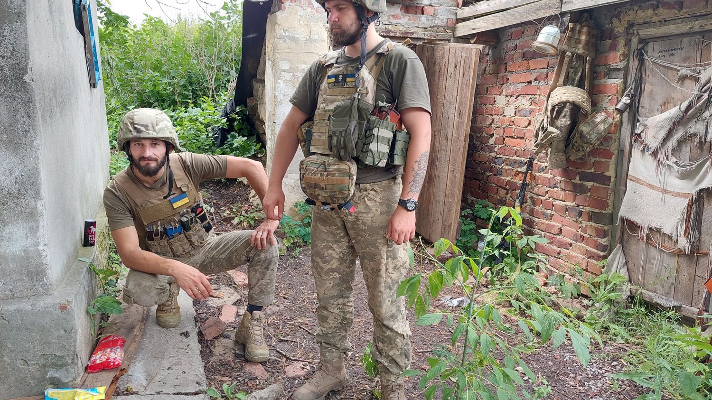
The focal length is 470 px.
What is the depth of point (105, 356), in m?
2.398
